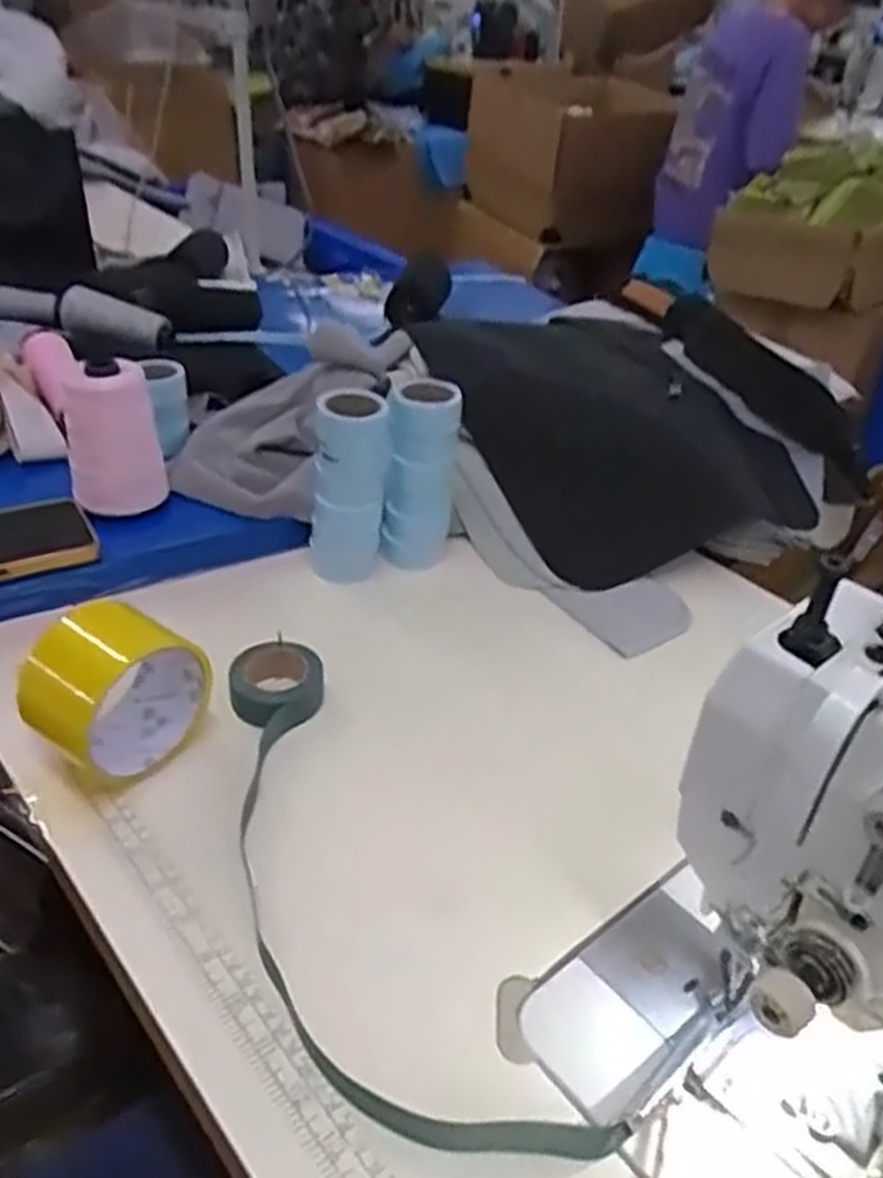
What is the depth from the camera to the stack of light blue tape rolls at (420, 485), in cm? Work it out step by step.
Edges: (426, 377), (416, 570)
Physical size across the line of sight ≈ 14.5 cm
Size in pixels = √((426 - 416)² + (570 - 377)²) = 193 px
Focal length ≈ 910 px
Depth = focal length · physical size / size in pixels = 910 · 14.5 / 193 = 68.4 cm
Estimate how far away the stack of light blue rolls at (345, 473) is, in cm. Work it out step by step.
Edges: (354, 389), (346, 583)
Physical size across the line of sight ≈ 14.1 cm
Size in pixels = √((354 - 346)² + (583 - 389)²) = 194 px
Depth = focal length · physical size / size in pixels = 910 · 14.1 / 194 = 66.1 cm
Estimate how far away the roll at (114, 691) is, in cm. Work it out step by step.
Edges: (46, 627), (184, 744)
Physical size across the line of sight ≈ 10.1 cm
Size in pixels = √((184 - 46)² + (744 - 627)²) = 181 px
Depth = focal length · physical size / size in pixels = 910 · 10.1 / 181 = 50.8 cm
